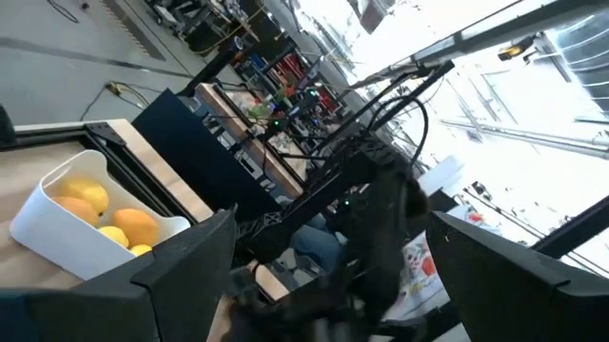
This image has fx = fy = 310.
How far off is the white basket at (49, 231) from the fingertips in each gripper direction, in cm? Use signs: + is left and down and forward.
[31.3, 13.1, 21.7]
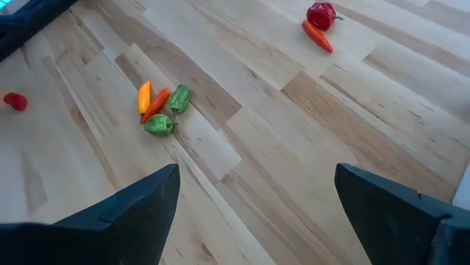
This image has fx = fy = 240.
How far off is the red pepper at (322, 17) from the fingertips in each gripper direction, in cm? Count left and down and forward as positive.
[-9.1, -8.7, 22.9]
